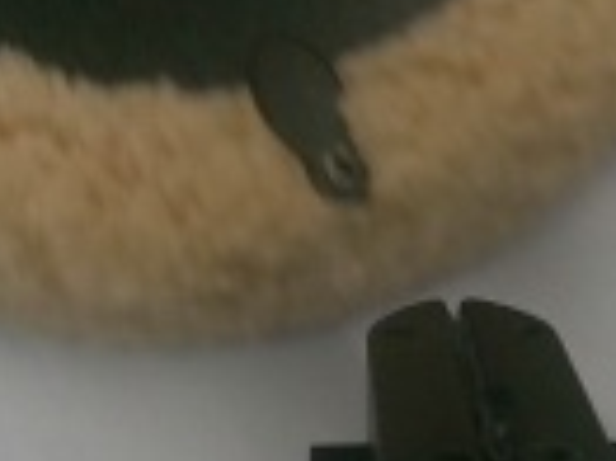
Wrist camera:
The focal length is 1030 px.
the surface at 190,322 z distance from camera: 104mm
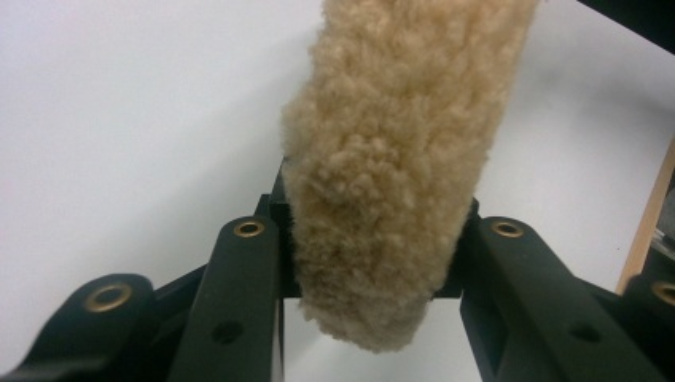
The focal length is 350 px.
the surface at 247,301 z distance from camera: 58mm
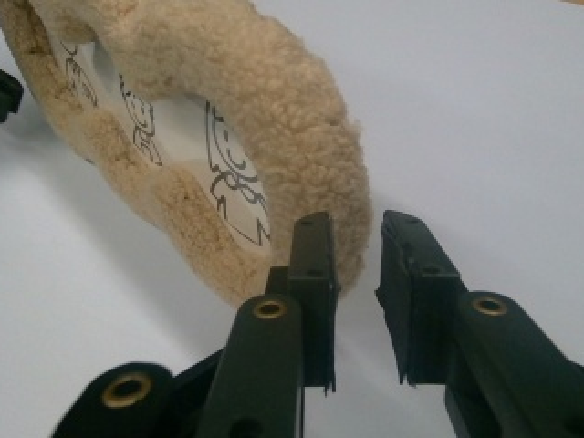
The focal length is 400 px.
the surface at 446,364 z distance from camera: 76mm
